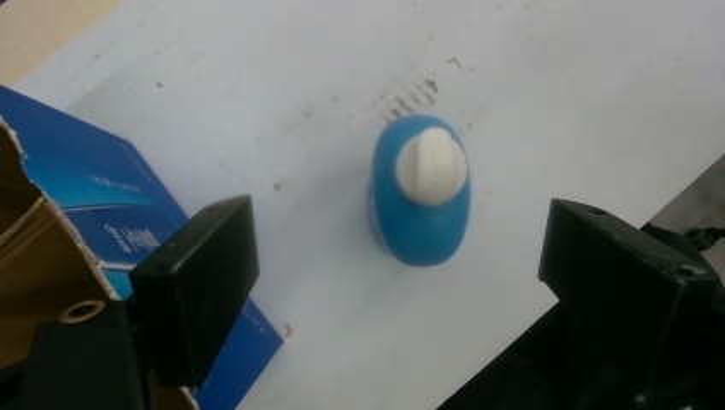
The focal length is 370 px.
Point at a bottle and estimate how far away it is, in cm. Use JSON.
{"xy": [419, 188], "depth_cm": 16.5}
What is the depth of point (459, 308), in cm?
34.8
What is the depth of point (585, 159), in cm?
35.9
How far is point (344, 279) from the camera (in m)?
0.349
